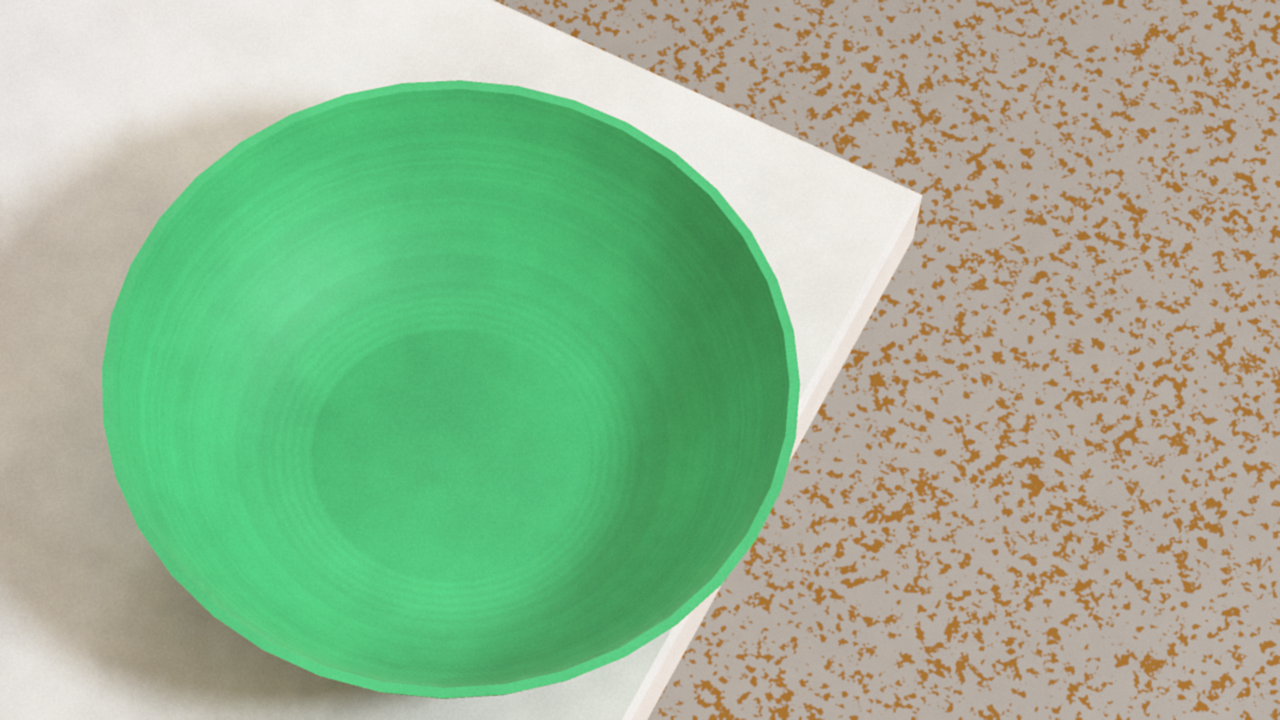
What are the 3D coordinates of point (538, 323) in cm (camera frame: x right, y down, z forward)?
(-3.0, -1.1, 116.6)

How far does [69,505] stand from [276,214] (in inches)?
4.05

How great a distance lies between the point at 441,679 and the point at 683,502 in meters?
0.092

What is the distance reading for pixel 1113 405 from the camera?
2.151 metres

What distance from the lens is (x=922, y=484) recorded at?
2123mm

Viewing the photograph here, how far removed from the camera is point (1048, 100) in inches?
88.23

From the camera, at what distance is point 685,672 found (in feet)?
6.778

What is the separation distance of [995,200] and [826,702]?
1.052ft

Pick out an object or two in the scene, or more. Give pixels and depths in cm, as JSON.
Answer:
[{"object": "bowl", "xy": [450, 389], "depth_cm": 115.6}]

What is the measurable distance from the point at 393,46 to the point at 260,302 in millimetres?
107

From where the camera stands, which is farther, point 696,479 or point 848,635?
point 848,635

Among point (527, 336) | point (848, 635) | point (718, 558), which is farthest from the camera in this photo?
point (848, 635)

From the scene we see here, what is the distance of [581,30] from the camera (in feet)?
7.381

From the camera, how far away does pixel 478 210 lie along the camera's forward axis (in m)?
1.167

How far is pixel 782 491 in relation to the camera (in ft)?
6.949

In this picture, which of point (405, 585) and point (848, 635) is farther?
point (848, 635)

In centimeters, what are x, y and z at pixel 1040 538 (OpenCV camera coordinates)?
(21.3, 9.5, 211.1)

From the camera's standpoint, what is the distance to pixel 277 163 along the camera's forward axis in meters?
1.145
